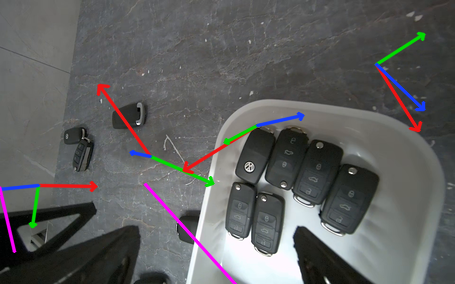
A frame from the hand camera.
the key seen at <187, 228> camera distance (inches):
9.1
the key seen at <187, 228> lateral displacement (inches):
left: 1.8
